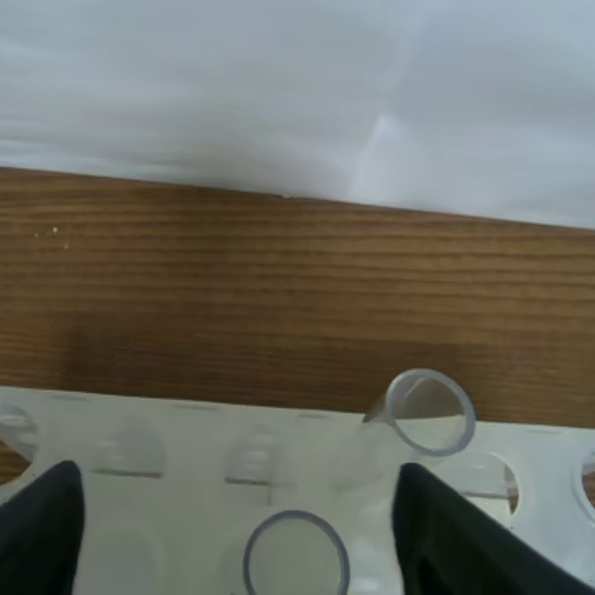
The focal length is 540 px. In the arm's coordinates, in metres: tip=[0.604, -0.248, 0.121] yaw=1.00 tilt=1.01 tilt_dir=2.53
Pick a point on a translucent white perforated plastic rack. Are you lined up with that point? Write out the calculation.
Translucent white perforated plastic rack: at (131, 450)
Where the gripper would land if lowered straight down: (226, 525)
Offset right in the image ≈ -0.024 m
Offset up in the image ≈ 0.015 m
Image right, in the arm's axes = (cos(yaw), sin(yaw)) = (cos(1.00), sin(1.00)) = (0.540, 0.841)
Image up, in the arm's axes = (-sin(yaw), cos(yaw)) = (-0.841, 0.540)
Move = offset right × image right + offset up × image up = -0.024 × (0.540, 0.841) + 0.015 × (-0.841, 0.540) = (-0.026, -0.012) m
Target = tip + move = (0.604, -0.248) + (-0.026, -0.012) = (0.578, -0.260) m
Distance to move = √((-0.026)² + (-0.012)²) = 0.029 m
Lined up (within 0.02 m)? 0.029 ≥ 0.02, so no
